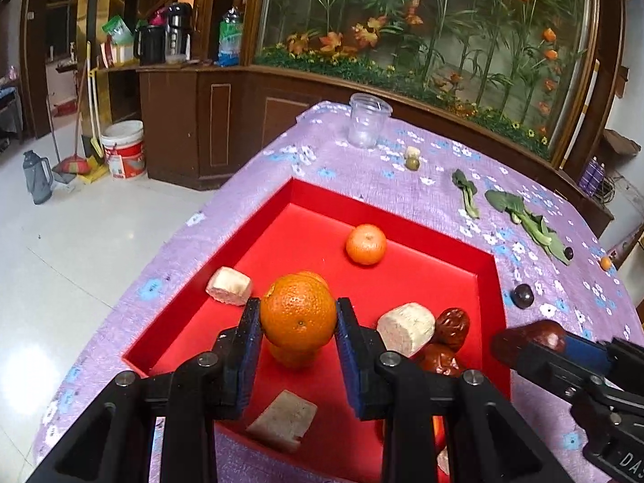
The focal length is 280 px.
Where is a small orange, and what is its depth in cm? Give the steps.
Location: (366, 245)
Opposite edges: (361, 264), (371, 224)
Apparent size = √((371 - 361)² + (264 - 224)²) = 41 px
Real size ≈ 3.6 cm
Distance = focal length × real size / apparent size = 280 × 3.6 / 41 = 24.6 cm
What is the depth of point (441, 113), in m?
1.122
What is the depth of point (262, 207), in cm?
24.3
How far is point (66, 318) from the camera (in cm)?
82.0
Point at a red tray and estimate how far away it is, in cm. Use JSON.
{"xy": [300, 229], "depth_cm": 27.7}
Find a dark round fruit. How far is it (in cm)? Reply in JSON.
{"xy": [522, 296], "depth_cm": 22.8}
